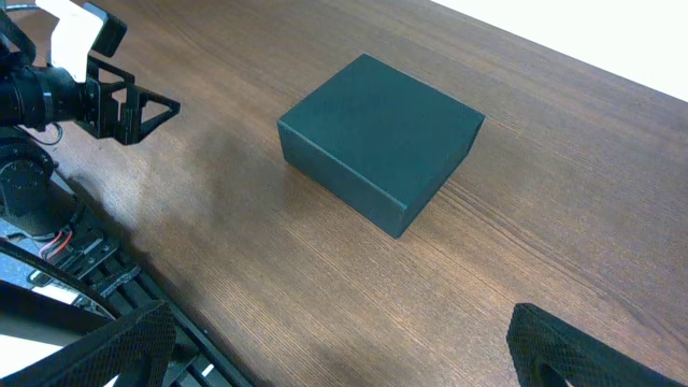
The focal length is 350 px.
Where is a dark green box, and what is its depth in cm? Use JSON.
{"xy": [378, 134], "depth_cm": 43.4}
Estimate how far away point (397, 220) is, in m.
0.411
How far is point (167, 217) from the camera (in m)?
0.474
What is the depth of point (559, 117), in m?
0.562
